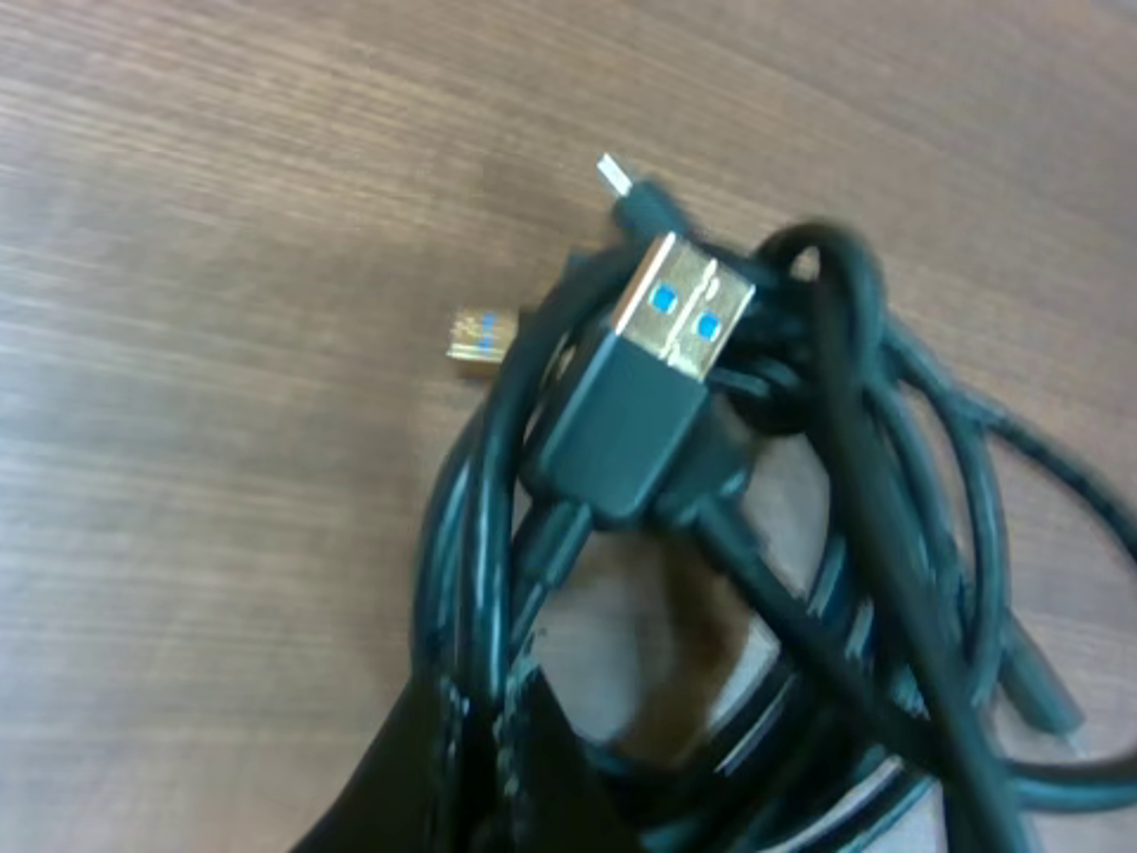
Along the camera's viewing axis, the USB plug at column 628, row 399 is 11.2 cm out.
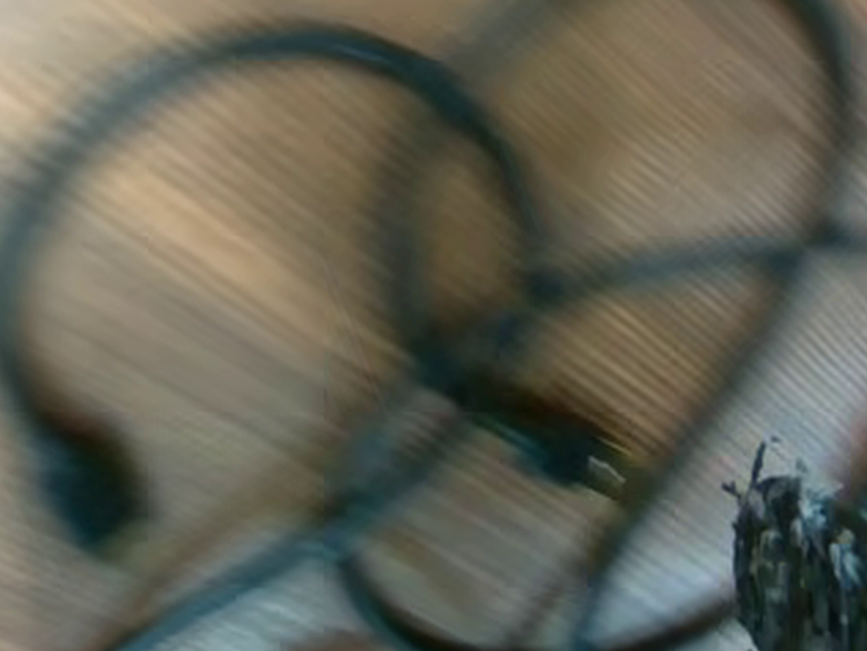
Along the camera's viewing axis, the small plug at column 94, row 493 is 17.6 cm out.
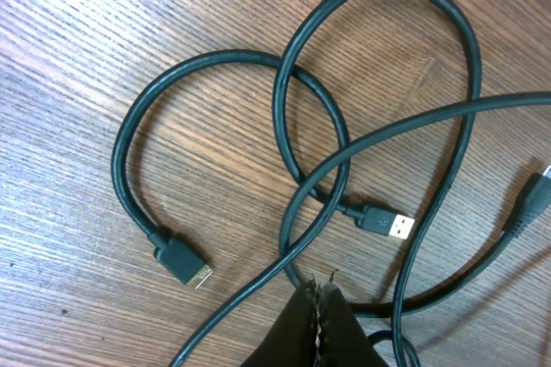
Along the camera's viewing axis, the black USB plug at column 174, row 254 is 15.4 cm out.
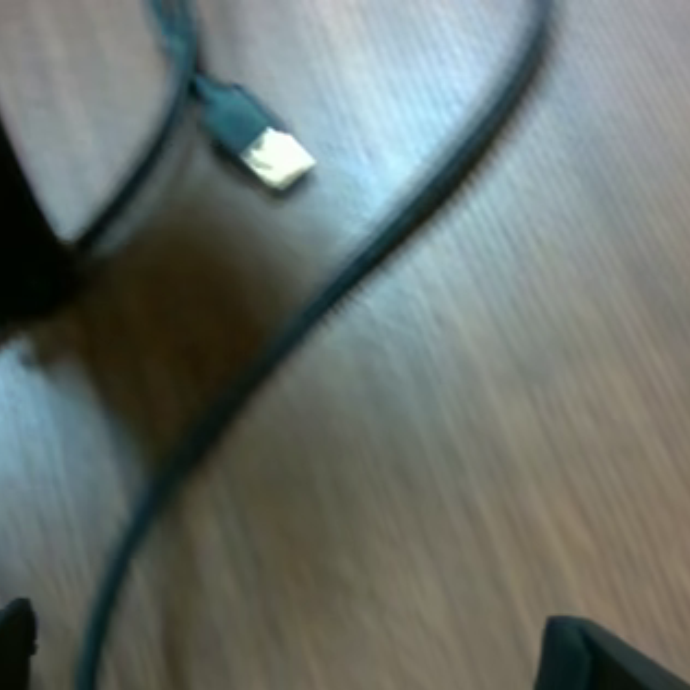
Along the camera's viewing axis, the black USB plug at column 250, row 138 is 18.6 cm out.
